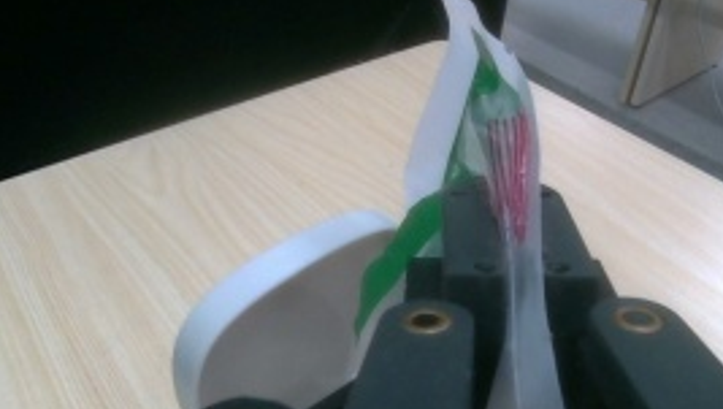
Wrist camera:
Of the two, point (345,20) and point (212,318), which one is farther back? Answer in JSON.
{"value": "point (345,20)"}
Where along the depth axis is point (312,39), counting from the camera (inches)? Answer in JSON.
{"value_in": 41.6}
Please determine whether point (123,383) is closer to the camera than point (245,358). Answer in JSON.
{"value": false}
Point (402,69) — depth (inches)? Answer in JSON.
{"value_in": 23.3}
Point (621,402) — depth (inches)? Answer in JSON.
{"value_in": 2.3}
